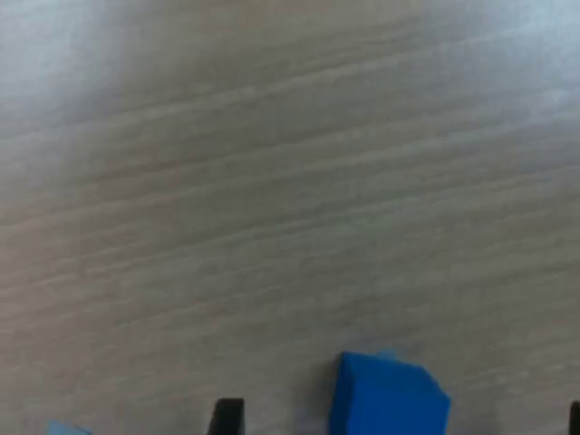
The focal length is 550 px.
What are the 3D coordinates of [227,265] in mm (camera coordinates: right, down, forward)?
(-18, 14, 165)

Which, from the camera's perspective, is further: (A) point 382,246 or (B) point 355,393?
(A) point 382,246

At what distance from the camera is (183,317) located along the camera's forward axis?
16.6 cm

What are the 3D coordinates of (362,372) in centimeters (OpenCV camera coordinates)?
(2.0, 4.2, 15.3)

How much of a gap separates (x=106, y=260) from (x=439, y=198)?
101 mm

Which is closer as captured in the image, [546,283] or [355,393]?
[355,393]

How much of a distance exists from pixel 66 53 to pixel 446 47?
0.110 meters

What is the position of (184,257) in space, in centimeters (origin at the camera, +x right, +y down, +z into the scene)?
(-3.1, 1.1, 16.5)

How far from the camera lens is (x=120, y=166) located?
162mm

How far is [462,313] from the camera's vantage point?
0.170 meters

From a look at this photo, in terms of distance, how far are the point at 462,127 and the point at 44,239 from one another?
0.417ft

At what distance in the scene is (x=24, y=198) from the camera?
0.529 feet

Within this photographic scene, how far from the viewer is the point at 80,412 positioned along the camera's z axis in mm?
166

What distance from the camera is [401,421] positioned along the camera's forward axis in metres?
0.145

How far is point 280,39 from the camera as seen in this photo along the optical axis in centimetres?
16.2

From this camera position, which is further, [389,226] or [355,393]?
[389,226]

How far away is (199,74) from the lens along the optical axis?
16.2 cm

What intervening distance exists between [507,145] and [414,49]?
0.132 feet

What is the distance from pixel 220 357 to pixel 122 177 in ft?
0.200

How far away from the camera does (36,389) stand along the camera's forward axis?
165 millimetres
